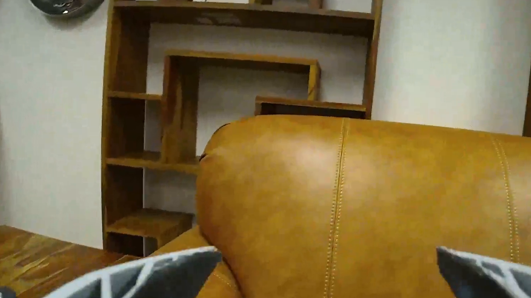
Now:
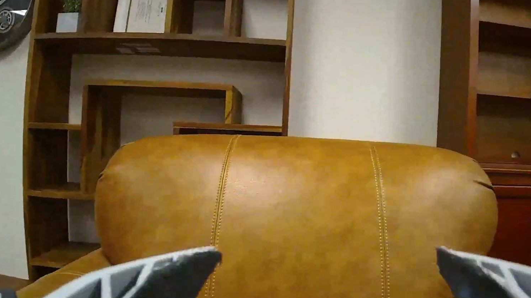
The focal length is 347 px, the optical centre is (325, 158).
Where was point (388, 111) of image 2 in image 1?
[474, 94]
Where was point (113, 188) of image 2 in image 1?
[219, 170]
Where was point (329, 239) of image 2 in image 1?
[457, 241]
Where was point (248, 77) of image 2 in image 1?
[330, 52]
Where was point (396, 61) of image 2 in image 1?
[486, 40]
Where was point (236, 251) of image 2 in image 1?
[357, 248]
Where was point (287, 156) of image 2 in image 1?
[408, 146]
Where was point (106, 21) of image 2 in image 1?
out of view
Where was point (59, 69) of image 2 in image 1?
[138, 38]
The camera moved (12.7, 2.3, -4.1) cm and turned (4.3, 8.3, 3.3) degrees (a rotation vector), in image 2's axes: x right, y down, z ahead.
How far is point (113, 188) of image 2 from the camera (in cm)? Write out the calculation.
Match in image 1: (219, 170)
Lens distortion: too large to triangulate
Depth by eye ≈ 62.9 cm
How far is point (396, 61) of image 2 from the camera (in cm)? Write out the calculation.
Match in image 1: (486, 40)
Lens distortion: too large to triangulate
Depth by eye ≈ 170.9 cm
